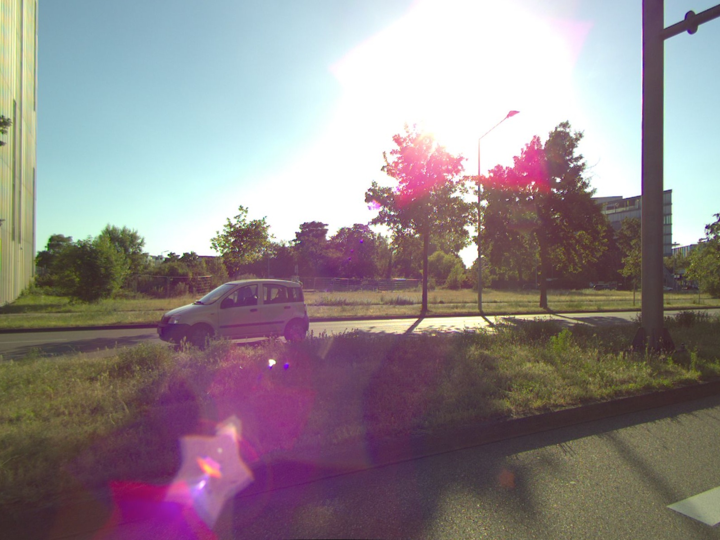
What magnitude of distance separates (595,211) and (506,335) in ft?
71.7

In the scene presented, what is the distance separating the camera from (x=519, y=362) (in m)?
6.89

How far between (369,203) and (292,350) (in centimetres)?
1788

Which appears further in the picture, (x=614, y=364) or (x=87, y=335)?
(x=87, y=335)

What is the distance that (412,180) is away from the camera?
71.3 feet

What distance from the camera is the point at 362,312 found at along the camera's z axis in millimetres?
20073

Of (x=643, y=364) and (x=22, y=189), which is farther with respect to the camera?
(x=22, y=189)

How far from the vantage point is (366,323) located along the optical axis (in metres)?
15.9

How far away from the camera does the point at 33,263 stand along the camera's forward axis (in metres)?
34.5

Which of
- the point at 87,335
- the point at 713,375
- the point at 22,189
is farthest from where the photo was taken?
the point at 22,189

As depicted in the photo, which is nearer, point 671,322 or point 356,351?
point 356,351

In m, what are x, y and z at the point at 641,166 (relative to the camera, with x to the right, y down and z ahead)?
(5.08, -1.80, 8.31)

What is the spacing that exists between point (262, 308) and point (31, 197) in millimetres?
33914

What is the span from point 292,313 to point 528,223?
826 inches

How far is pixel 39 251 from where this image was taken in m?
42.0

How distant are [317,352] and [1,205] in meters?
25.5

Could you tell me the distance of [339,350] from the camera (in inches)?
290

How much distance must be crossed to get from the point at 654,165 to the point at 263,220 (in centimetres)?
1387

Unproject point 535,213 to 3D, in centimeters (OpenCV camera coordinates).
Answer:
(1081, -338, 2802)

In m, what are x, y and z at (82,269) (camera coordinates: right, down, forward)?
(-15.91, -0.02, 24.58)

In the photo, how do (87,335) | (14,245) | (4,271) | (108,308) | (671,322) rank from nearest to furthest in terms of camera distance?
(87,335)
(671,322)
(108,308)
(4,271)
(14,245)

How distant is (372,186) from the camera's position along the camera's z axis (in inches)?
891

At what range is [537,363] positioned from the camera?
6692mm
